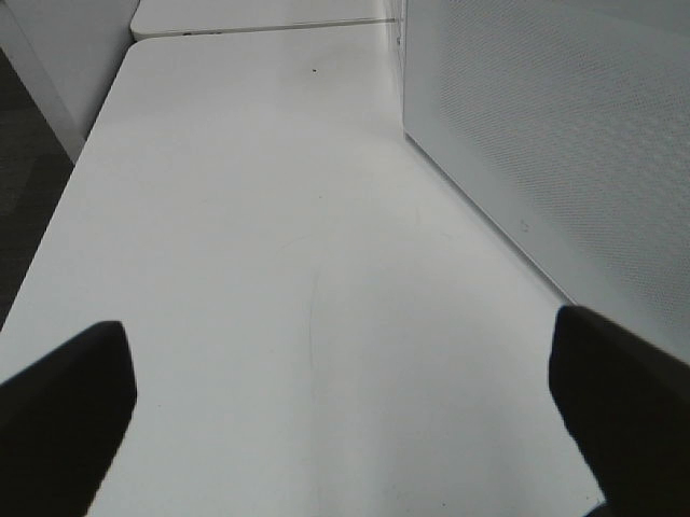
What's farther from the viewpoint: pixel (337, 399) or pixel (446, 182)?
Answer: pixel (446, 182)
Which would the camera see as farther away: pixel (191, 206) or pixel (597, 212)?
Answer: pixel (191, 206)
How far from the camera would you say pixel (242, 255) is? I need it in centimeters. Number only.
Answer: 46.7
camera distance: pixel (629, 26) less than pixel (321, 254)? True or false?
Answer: True.
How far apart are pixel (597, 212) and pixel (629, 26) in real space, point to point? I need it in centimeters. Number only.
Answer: 11.7
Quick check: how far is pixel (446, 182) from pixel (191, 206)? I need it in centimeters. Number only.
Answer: 24.5
